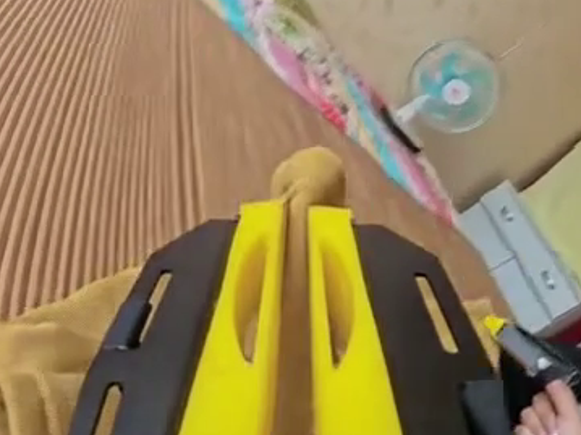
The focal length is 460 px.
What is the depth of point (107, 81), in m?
0.465
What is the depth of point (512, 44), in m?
2.202
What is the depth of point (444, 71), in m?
1.893
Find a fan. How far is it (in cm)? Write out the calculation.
Position in the image: (455, 88)
Opposite edges: (411, 74), (494, 107)
Size in pixels = sqrt((494 - 411)**2 + (107 - 74)**2) = 89 px
Physical size ~ 39.8 cm
Distance = focal length * physical size / size in pixels = 460 * 39.8 / 89 = 205.7 cm
